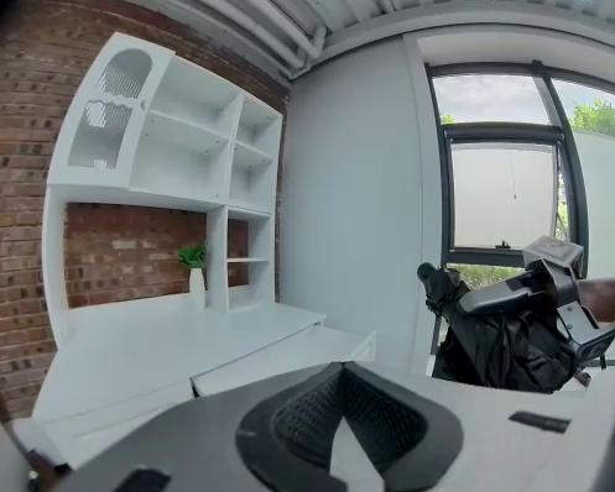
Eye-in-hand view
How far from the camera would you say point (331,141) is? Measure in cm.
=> 128.7 cm.
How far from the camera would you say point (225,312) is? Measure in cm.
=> 86.3 cm.
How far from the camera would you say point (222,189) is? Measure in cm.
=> 88.3 cm.
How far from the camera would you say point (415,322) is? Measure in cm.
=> 86.5 cm.
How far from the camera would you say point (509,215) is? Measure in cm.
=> 84.1 cm.
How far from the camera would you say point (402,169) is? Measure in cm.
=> 96.4 cm.
